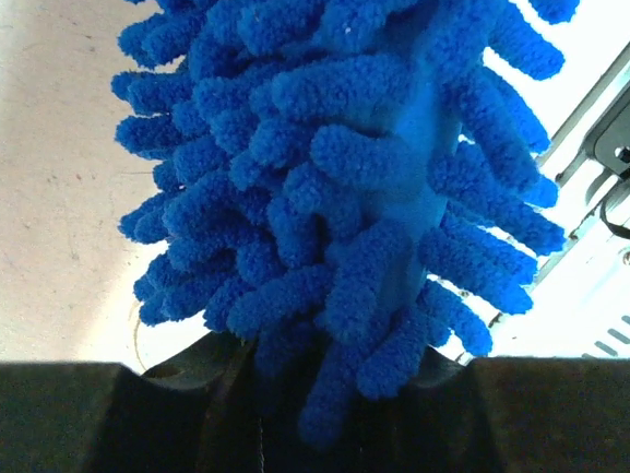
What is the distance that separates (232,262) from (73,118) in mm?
214

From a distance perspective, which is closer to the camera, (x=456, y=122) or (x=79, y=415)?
(x=79, y=415)

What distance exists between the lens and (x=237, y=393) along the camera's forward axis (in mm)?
70

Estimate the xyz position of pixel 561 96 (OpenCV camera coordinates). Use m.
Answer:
(0.130, -0.074, 0.225)

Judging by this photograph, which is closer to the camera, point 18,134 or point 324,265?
point 324,265

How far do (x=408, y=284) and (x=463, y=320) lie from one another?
0.018 meters

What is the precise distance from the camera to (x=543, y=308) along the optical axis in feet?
0.867

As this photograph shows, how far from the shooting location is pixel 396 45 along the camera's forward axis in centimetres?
7.2

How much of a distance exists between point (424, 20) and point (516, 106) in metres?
0.032

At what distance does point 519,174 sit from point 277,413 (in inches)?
2.60

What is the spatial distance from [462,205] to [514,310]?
2.3 centimetres

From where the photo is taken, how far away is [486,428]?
38 millimetres

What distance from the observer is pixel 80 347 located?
0.307 metres

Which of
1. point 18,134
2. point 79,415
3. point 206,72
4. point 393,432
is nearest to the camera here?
point 79,415

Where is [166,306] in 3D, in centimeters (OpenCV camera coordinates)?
(-3.3, 1.5, 9.5)

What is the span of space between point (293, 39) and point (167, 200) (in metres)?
0.047

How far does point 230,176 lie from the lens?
0.269ft

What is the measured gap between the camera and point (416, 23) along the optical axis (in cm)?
7.2

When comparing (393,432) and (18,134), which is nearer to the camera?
(393,432)

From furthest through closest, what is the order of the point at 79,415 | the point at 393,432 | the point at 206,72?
the point at 206,72, the point at 393,432, the point at 79,415

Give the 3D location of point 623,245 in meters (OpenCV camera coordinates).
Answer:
(0.179, 0.005, 0.246)

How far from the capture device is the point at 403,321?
81mm

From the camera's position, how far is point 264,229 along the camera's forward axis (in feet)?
0.286
